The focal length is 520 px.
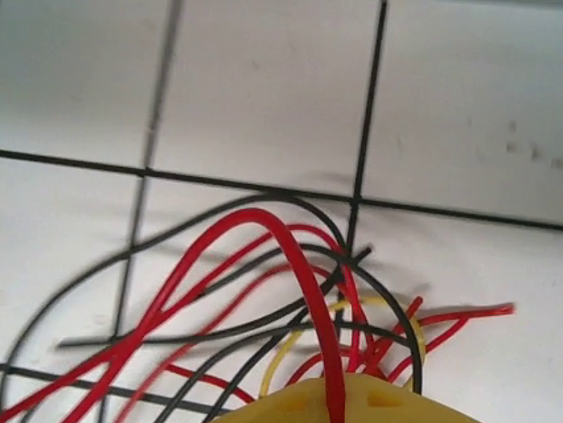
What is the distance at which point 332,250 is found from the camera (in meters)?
0.221

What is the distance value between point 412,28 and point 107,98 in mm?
148

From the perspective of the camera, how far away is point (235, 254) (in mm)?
235

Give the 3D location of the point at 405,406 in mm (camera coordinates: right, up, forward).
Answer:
(18, -29, 76)

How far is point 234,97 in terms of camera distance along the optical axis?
245mm

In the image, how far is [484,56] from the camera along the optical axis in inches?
8.79

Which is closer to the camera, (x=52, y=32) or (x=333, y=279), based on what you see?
(x=333, y=279)

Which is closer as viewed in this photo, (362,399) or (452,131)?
(362,399)

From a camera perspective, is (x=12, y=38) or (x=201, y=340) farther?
(x=12, y=38)

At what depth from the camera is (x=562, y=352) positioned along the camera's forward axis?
20.4 cm

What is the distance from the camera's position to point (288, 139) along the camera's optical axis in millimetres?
237

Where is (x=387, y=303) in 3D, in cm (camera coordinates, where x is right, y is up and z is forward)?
(4.4, -3.8, 21.2)

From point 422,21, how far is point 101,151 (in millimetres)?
161

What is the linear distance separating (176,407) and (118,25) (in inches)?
7.19

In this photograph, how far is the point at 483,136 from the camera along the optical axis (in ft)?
0.721

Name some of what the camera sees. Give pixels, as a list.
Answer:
- red cable (325, 329)

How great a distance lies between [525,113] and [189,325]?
17.4 centimetres

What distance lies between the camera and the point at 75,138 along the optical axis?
259 mm
